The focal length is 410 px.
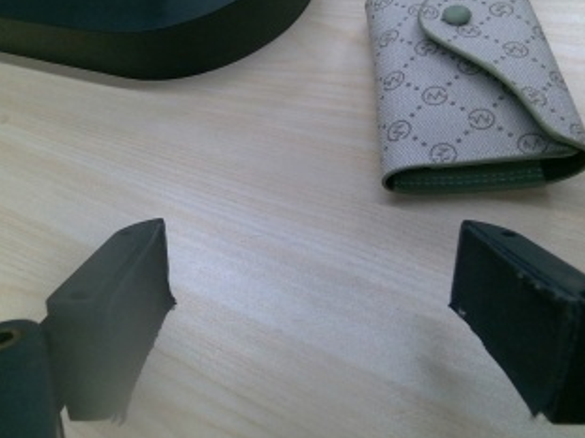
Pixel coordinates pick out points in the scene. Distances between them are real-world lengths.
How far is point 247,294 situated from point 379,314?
0.046m

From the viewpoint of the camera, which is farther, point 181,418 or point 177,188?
point 177,188

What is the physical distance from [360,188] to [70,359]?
11.8cm

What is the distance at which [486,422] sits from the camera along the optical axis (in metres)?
0.116

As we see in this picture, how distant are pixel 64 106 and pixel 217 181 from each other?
10.8cm

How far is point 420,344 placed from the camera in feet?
0.421

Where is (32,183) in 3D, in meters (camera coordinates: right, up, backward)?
(-0.124, 0.017, -0.188)

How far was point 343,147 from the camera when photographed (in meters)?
0.169

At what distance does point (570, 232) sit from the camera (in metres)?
0.138

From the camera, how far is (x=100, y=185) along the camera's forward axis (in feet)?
0.592

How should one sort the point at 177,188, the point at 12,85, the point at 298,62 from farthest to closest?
1. the point at 12,85
2. the point at 298,62
3. the point at 177,188

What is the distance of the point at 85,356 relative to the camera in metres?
0.064

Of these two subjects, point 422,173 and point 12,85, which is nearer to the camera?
point 422,173

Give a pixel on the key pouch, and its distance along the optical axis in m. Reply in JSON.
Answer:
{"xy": [469, 85], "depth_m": 0.146}

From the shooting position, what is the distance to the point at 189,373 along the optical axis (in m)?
0.134

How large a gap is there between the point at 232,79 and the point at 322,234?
0.321 ft

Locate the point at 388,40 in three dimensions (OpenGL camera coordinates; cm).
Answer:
(3.9, 7.3, -16.8)

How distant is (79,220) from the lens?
6.78 inches
